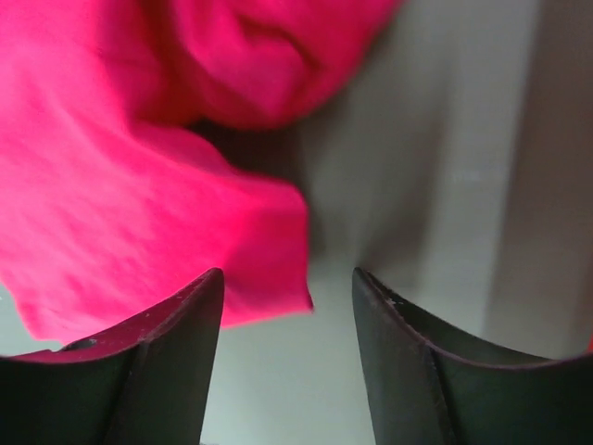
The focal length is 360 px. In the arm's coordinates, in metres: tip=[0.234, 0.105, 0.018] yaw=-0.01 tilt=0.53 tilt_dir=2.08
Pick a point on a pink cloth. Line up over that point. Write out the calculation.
Pink cloth: at (120, 204)
Where the gripper would land: (287, 274)
Error right in the picture ≈ -0.065 m
Error up in the picture ≈ 0.027 m
Picture right, in the arm's axes = (cos(yaw), sin(yaw)) = (cos(-0.01), sin(-0.01)) = (1.000, -0.010)
Picture up, in the arm's axes = (-sin(yaw), cos(yaw)) = (0.010, 1.000)
Move = error right · picture right + error up · picture up = -0.065 · (1.000, -0.010) + 0.027 · (0.010, 1.000) = (-0.065, 0.028) m
Goal = tip + move = (0.234, 0.105) + (-0.065, 0.028) = (0.169, 0.133) m
Distance to move = √((-0.065)² + 0.028²) = 0.071 m
Lined up to begin with (within 0.02 m)? 0.071 ≥ 0.02, so no
